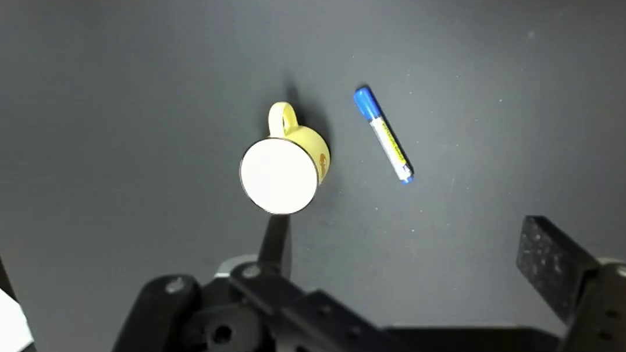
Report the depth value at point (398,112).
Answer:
51.8 cm
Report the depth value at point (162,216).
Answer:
66.6 cm
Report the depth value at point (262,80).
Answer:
55.0 cm
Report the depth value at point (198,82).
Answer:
57.4 cm
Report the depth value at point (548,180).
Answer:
50.1 cm
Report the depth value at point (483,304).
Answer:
57.9 cm
